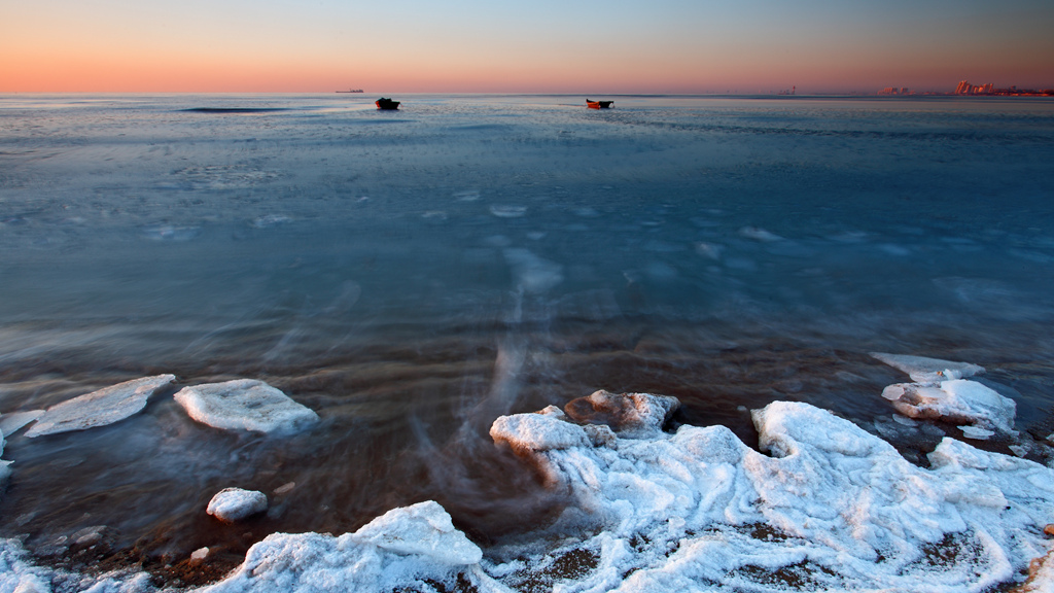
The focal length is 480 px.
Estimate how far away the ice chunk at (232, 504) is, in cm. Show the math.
Edges: (206, 513), (265, 494)
Physical size ≈ 39.5 cm
Size in the image = sqrt((265 - 206)^2 + (513 - 494)^2) = 62 px
Depth = focal length * physical size / size in the image = 480 * 39.5 / 62 = 305.8 cm
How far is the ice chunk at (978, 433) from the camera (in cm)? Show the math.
Edges: (957, 428), (994, 432)
Physical size ≈ 30.2 cm
Size in the image = sqrt((994 - 957)^2 + (432 - 428)^2) = 37 px
Depth = focal length * physical size / size in the image = 480 * 30.2 / 37 = 391.8 cm
